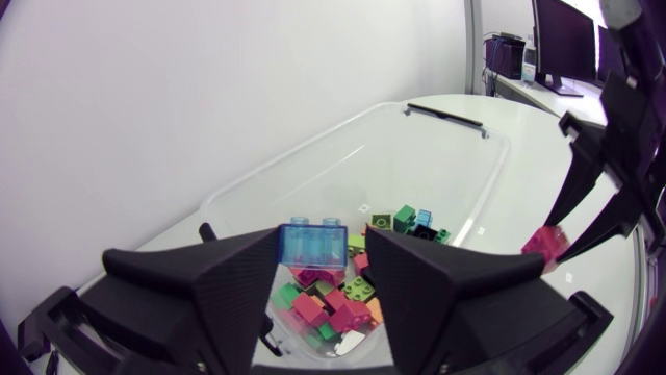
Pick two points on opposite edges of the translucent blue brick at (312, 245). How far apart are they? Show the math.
Physical size ≈ 2.0 cm
Edges: (312, 225), (312, 268)
Apparent size = 268 − 225 = 43 px
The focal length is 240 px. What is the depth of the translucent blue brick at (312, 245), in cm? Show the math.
Depth = focal length × physical size / apparent size = 240 × 2.0 / 43 = 11.2 cm
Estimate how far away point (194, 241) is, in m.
0.398
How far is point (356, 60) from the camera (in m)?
0.636
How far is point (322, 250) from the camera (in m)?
0.101
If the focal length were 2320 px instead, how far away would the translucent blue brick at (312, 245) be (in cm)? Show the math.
Depth = focal length × physical size / apparent size = 2320 × 2.0 / 43 = 107.9 cm
